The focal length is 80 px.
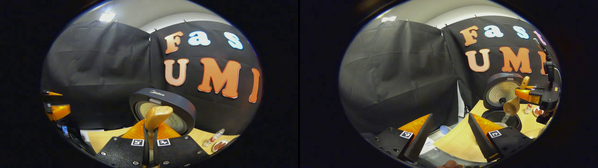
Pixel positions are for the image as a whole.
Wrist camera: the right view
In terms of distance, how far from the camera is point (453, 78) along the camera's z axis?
1024 millimetres

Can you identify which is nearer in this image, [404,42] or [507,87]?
[507,87]

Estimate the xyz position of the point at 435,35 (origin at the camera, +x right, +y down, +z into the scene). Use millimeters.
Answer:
(-195, -839, 868)

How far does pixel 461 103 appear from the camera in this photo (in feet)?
4.06

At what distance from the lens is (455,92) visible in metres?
1.15

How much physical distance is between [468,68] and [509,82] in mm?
776

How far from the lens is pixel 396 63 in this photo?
18.20 inches

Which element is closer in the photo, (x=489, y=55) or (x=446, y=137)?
(x=446, y=137)

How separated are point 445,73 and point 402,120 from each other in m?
0.76

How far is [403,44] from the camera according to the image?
19.40 inches

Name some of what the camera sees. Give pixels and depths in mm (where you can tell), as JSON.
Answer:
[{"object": "wooden spoon", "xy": [513, 105]}, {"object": "lid", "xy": [502, 90], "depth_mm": 298}, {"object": "table", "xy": [460, 142]}]

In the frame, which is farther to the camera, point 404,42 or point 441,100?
point 441,100

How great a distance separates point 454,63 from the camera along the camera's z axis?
105.1 cm

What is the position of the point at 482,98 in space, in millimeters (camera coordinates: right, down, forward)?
(482, 230, 977)

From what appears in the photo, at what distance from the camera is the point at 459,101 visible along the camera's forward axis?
49.19 inches

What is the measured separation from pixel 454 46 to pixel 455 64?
303mm

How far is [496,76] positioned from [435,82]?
0.61 metres

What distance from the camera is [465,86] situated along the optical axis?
1.10 m
